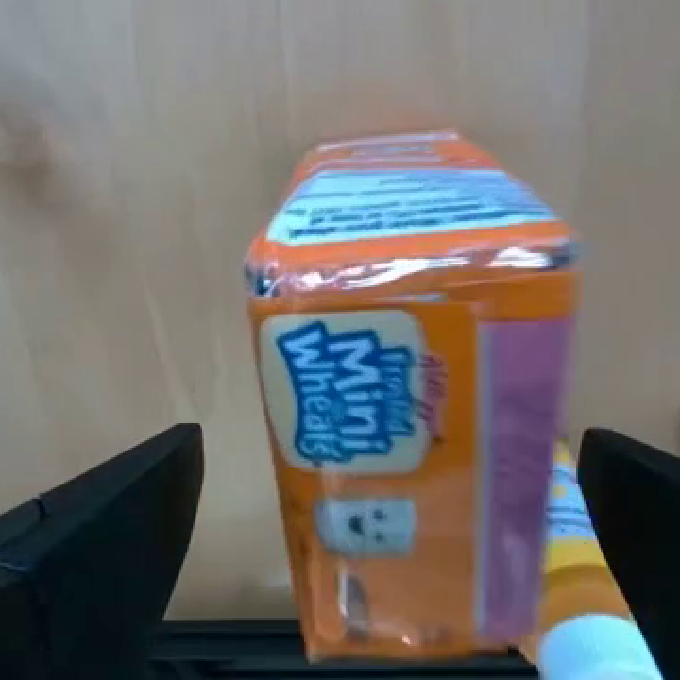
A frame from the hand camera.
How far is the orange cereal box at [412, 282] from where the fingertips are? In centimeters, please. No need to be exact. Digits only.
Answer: 5
